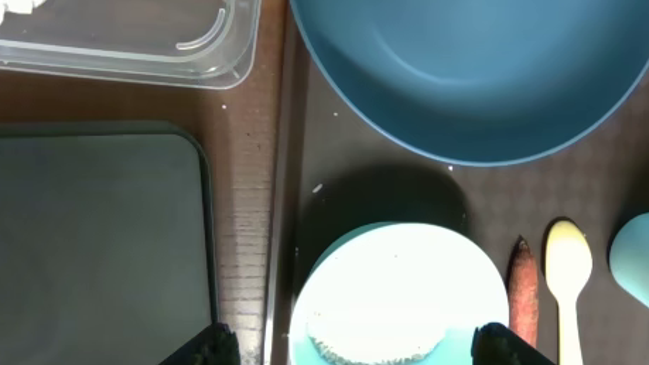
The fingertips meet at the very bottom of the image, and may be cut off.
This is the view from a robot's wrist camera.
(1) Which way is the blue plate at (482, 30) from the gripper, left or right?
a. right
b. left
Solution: a
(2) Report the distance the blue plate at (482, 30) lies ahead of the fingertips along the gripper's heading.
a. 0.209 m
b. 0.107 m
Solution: a
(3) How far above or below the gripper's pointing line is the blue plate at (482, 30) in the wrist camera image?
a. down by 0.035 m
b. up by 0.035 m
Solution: b
